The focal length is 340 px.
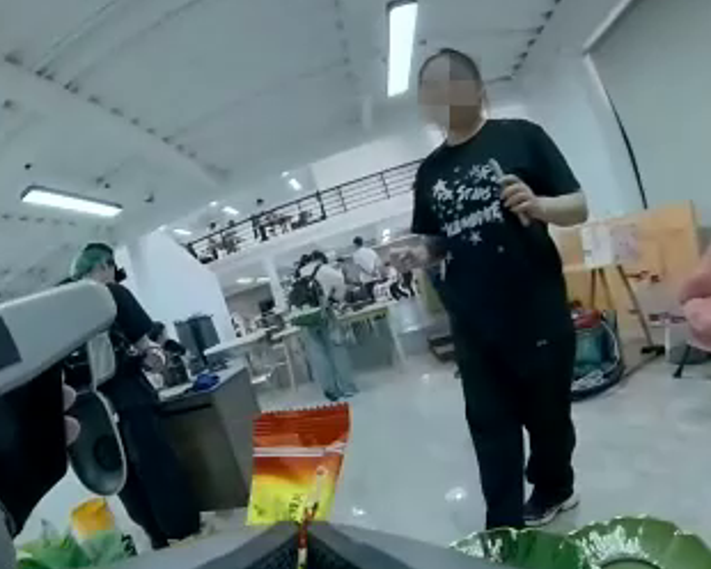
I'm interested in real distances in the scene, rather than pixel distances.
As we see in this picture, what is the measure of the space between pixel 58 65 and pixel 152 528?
9.027ft

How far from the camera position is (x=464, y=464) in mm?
1610

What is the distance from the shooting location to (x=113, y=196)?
11.352ft

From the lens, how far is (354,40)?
258.7 cm

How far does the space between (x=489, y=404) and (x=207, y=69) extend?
2.846m

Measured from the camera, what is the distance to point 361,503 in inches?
57.95

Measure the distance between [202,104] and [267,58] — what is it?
2.274ft

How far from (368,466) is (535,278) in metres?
1.444

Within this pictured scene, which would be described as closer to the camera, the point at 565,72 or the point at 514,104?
the point at 565,72

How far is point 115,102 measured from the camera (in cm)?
219.2

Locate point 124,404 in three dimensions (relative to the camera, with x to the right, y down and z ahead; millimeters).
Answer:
(-971, 485, 1207)

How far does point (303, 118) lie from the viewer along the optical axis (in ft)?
12.029

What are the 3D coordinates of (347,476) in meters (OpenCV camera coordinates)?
(-0.023, 1.075, 1.774)

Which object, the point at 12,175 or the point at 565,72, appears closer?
the point at 12,175

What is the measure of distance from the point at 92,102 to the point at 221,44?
3.330 ft

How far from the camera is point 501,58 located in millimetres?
3471

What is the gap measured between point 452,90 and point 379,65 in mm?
2564

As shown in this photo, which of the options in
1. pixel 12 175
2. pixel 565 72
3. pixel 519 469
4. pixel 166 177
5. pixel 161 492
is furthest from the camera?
pixel 166 177

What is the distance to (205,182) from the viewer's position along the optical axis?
3989 mm

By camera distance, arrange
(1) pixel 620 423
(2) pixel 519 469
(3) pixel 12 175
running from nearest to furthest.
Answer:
(2) pixel 519 469
(1) pixel 620 423
(3) pixel 12 175

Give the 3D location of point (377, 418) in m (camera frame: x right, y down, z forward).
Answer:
(0.184, 1.015, 2.529)

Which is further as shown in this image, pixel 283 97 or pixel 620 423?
pixel 283 97

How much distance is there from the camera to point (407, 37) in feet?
7.421
